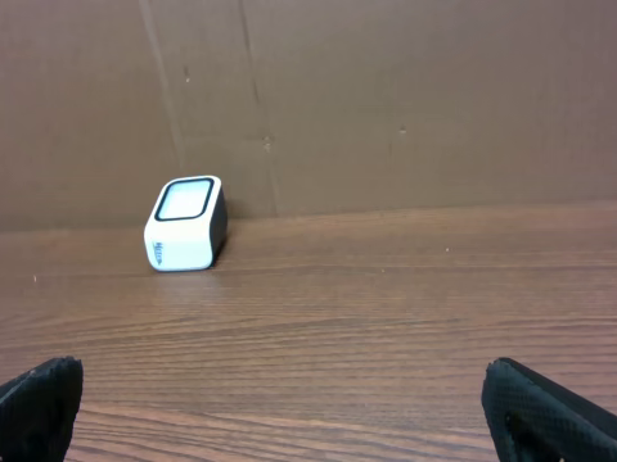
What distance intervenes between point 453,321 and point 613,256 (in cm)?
20.5

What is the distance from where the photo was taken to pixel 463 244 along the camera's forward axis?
51.2 centimetres

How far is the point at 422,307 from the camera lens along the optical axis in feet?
1.35

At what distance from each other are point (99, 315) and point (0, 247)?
37.9cm

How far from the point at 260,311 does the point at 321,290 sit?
71 mm

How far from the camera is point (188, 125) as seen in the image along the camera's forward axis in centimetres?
62.4

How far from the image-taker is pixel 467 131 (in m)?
0.56

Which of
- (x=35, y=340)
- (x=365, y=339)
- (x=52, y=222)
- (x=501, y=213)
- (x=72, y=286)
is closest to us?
(x=365, y=339)

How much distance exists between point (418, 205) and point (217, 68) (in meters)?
0.35

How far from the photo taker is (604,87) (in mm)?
518

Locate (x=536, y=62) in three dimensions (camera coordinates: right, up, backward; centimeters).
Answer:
(27.3, 20.3, -51.6)

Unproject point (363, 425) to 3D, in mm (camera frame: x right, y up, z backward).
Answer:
(38, -138, -299)

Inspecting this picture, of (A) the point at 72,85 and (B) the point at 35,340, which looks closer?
(B) the point at 35,340

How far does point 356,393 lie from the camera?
1.069ft

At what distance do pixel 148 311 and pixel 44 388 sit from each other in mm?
406

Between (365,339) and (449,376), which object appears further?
(365,339)

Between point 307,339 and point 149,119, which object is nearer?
point 307,339

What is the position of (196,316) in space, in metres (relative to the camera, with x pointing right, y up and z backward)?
(-0.121, -0.092, -0.441)

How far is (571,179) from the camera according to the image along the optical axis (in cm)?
57.1

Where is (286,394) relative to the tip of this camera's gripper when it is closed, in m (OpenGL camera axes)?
(-0.011, -0.096, -0.236)

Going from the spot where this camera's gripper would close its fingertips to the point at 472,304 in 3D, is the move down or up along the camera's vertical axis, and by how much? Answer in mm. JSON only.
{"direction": "down", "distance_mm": 36}

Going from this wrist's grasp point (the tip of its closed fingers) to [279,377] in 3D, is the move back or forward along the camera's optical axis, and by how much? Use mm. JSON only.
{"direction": "forward", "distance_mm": 253}

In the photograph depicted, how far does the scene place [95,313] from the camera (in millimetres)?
465

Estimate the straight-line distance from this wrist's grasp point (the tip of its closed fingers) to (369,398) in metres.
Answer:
0.25

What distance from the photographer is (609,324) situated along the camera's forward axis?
36.5 centimetres

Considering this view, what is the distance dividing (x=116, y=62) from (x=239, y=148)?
0.22 metres

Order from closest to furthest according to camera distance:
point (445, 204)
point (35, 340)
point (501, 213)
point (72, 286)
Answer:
1. point (35, 340)
2. point (72, 286)
3. point (501, 213)
4. point (445, 204)
